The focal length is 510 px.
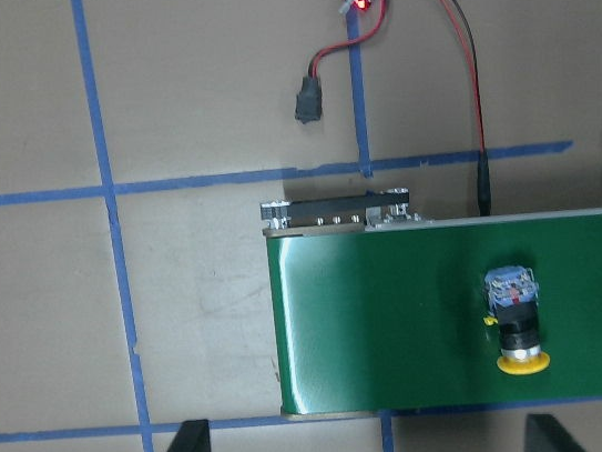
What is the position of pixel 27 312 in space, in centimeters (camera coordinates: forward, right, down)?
(51.1, -26.7, 8.5)

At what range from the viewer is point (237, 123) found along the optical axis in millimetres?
471

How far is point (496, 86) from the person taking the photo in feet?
1.475

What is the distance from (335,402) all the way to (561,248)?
219 mm

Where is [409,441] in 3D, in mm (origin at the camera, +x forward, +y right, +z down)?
(497, 107, 213)

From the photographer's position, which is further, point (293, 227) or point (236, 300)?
point (236, 300)

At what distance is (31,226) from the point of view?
499 mm

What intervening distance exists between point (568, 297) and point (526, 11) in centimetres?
24.5

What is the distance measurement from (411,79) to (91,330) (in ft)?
1.261

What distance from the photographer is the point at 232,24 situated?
0.460 metres

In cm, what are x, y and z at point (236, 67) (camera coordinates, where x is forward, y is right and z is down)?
(46.5, -5.7, -14.1)

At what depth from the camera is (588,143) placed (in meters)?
0.450

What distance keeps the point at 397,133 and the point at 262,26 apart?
152 millimetres

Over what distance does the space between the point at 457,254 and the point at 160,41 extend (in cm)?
31.7

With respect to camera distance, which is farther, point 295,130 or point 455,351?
point 295,130

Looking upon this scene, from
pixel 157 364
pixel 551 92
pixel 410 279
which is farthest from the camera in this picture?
pixel 157 364

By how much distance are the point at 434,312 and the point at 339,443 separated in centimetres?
18.9

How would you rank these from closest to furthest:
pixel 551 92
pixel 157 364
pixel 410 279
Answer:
pixel 410 279
pixel 551 92
pixel 157 364

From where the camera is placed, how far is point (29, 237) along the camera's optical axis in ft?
1.643

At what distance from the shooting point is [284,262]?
410 mm

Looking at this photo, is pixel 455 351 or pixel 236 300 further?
pixel 236 300

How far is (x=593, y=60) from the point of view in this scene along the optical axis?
441 millimetres

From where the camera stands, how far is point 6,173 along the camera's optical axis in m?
0.495
